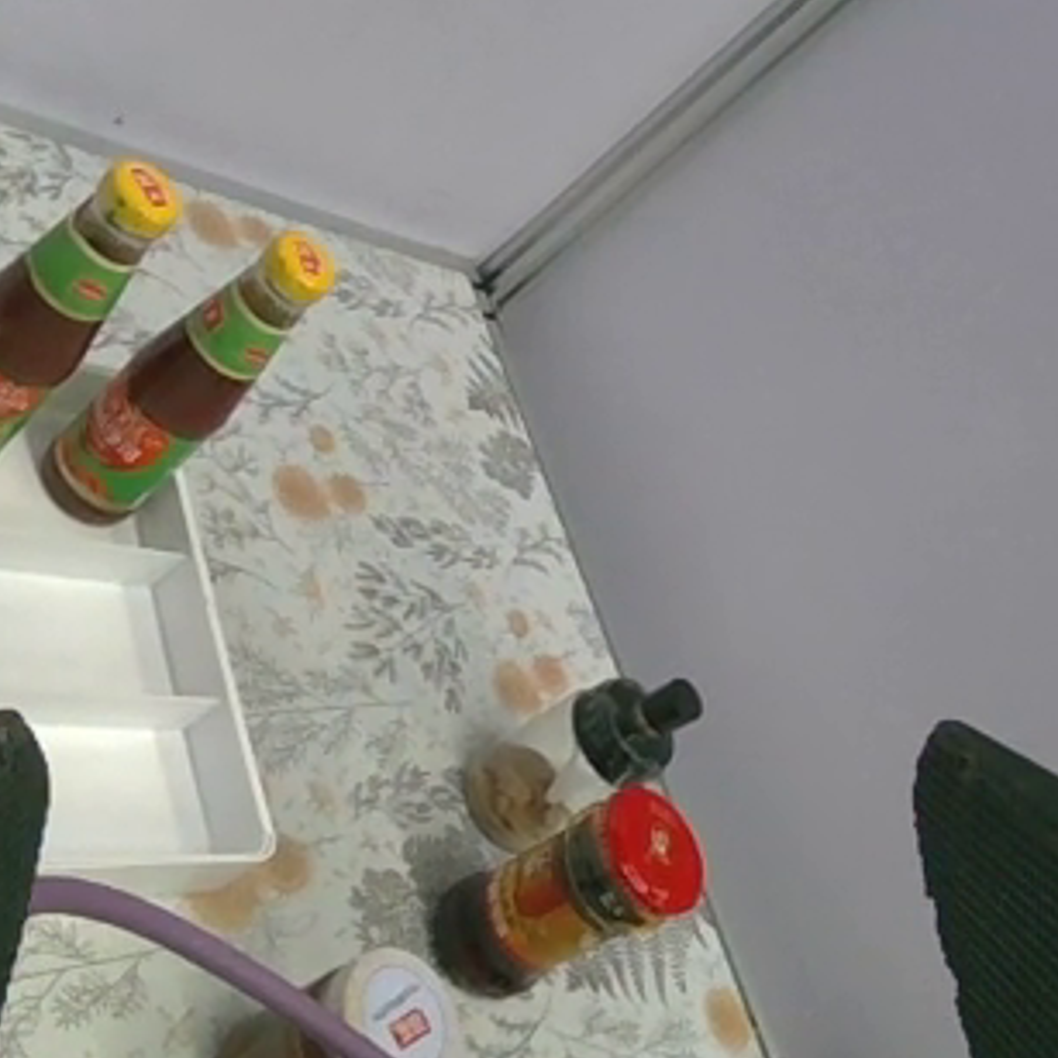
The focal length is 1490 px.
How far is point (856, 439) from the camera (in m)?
1.00
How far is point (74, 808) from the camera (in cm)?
65.7
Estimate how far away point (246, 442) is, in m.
0.87
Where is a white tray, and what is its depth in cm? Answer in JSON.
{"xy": [39, 615], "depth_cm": 69.7}
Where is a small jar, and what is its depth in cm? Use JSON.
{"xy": [604, 877], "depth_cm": 69.4}
